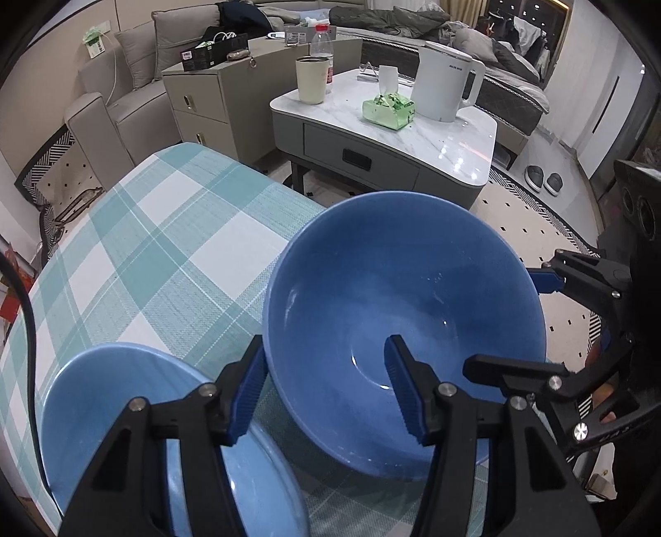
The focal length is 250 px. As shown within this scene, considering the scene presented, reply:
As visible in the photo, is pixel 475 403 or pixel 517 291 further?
pixel 517 291

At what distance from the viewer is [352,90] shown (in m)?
0.65

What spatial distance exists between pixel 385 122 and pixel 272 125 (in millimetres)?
422

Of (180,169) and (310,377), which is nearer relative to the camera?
(310,377)

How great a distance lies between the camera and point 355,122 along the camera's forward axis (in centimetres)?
52.6

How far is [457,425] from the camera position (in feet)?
0.20

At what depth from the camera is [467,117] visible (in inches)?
24.88

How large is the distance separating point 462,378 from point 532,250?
1045mm

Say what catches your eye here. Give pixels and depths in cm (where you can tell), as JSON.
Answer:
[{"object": "dark blue bowl", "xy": [412, 289], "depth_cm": 19.0}, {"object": "light blue bowl", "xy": [89, 406]}, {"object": "checked tablecloth", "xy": [165, 248], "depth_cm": 23.5}, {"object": "kettle", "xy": [442, 86], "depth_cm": 49.0}, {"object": "marble coffee table", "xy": [454, 136], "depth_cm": 53.8}]

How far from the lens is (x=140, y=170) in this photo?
304mm

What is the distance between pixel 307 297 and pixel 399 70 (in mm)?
1528

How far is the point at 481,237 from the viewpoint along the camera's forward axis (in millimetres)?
156

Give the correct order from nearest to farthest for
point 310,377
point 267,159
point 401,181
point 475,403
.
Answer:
point 475,403
point 310,377
point 401,181
point 267,159

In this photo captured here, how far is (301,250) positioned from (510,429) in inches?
5.20

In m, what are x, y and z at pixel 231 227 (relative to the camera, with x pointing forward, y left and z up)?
(0.249, 0.101, 0.050)

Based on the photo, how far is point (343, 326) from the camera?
6.80 inches

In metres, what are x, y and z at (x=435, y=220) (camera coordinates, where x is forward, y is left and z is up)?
(0.167, -0.077, 0.039)

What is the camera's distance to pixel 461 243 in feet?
0.55
